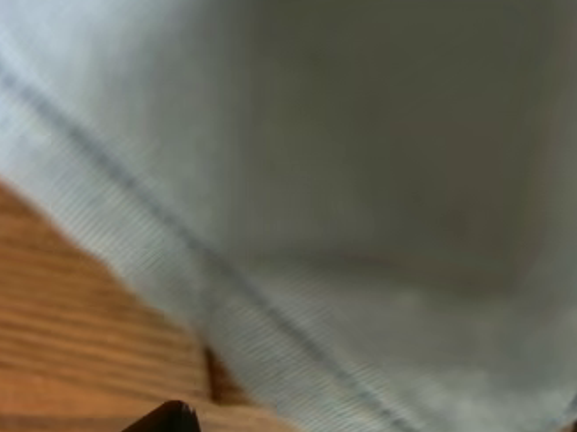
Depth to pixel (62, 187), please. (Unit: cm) 9.8 centimetres.
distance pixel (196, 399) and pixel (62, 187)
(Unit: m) 0.043 metres.
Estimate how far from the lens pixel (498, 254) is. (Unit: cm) 8.1 centimetres.
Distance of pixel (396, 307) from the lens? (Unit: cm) 8.9 centimetres.
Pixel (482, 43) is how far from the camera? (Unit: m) 0.072 metres.
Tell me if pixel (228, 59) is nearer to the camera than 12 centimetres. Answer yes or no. Yes.
